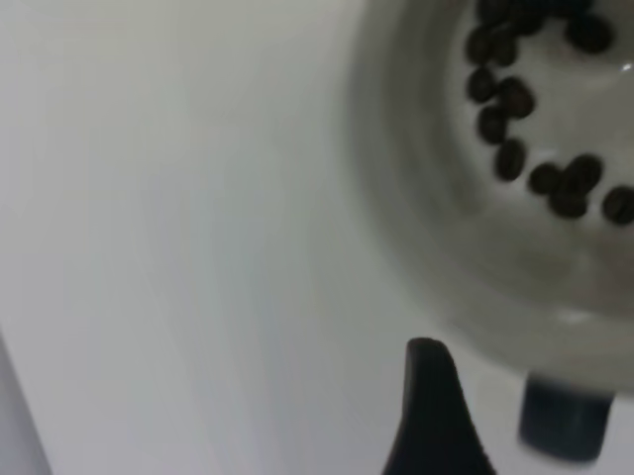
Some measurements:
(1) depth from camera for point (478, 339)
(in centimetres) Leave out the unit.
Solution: 19.0
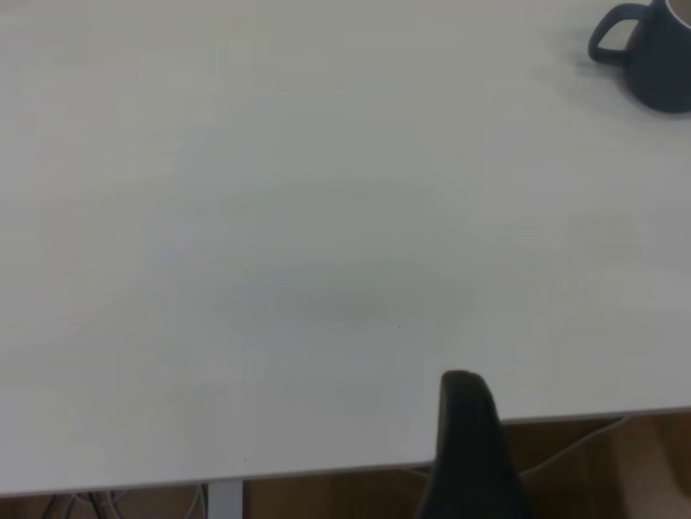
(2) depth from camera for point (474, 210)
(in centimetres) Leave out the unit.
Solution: 52.5
